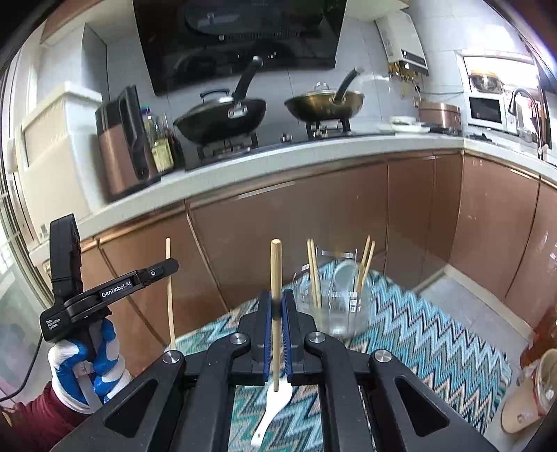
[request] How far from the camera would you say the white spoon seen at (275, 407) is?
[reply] Estimated at 28.3 cm.
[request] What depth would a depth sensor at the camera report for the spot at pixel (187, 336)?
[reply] The depth is 46.2 cm.
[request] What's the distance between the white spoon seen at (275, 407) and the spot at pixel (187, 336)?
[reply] About 28.4 cm, straight-line.
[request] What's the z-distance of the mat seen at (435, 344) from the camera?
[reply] Roughly 30.5 cm from the viewpoint.
